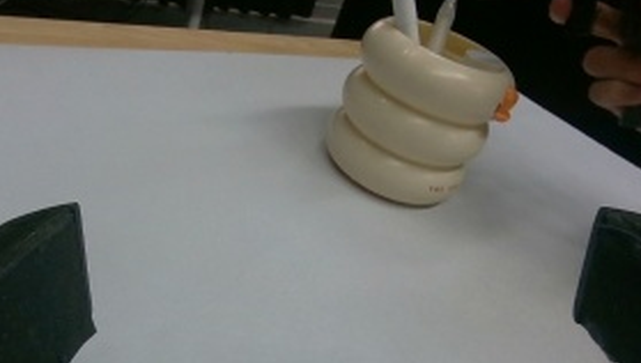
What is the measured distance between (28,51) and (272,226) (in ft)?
0.721

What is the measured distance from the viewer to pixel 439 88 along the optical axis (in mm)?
293

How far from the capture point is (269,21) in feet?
8.723

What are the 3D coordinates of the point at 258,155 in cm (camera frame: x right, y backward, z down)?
(-4.2, -33.1, -1.7)

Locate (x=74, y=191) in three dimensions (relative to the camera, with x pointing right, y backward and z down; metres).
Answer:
(-0.123, -0.240, 0.005)

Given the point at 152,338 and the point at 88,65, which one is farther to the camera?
the point at 88,65

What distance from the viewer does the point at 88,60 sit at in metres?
0.355

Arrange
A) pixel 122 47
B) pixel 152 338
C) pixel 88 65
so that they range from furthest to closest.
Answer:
pixel 122 47 > pixel 88 65 > pixel 152 338

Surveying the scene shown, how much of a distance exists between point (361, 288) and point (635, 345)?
180 millimetres

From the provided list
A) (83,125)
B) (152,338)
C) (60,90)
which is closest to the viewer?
(152,338)

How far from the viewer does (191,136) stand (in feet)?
1.050

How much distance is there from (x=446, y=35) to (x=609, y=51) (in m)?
0.098

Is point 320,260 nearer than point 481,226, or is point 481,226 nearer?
point 320,260

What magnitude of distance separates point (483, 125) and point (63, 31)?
0.358 m

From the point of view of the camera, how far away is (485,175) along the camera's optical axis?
1.418 feet

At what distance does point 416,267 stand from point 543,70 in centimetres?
81.0

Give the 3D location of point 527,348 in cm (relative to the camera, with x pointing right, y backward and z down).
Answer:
(10.9, -26.8, 8.9)

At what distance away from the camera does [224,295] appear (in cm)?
22.1

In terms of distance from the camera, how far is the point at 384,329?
24.0cm

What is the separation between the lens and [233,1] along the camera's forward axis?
2.510 meters

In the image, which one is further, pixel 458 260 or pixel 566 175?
pixel 566 175

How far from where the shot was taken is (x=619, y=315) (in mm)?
86

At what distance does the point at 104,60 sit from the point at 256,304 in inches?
9.51
